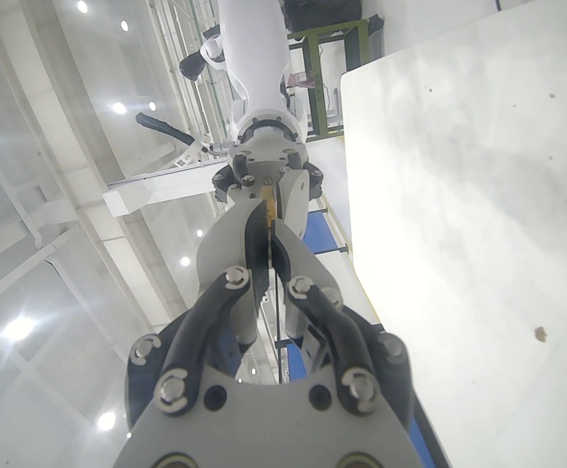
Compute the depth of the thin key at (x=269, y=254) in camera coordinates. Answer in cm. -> 13cm
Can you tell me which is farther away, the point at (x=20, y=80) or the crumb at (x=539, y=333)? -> The point at (x=20, y=80)
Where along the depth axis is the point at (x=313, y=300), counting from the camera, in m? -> 0.09m
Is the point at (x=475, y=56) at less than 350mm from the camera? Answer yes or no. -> Yes
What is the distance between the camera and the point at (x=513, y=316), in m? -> 0.22m
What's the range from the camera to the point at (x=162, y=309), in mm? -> 4008mm
